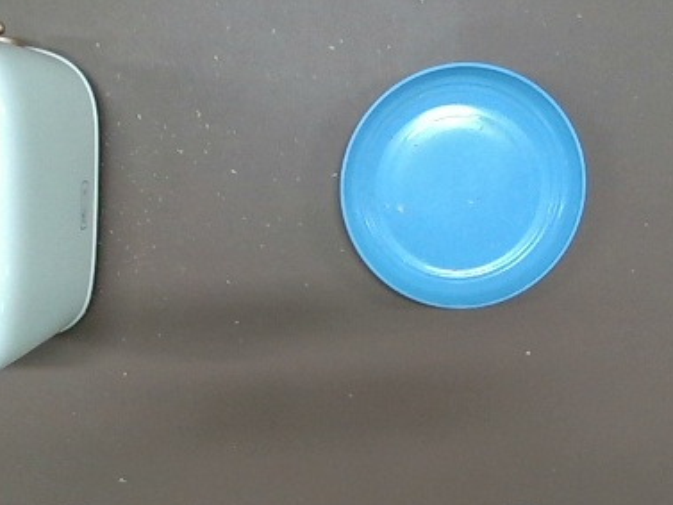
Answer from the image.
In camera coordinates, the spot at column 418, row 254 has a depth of 58.0cm.
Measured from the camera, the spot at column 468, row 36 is 55.8cm away.
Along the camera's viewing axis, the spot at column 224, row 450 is 61.6cm out.
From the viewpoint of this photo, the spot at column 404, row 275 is 57.8cm away.
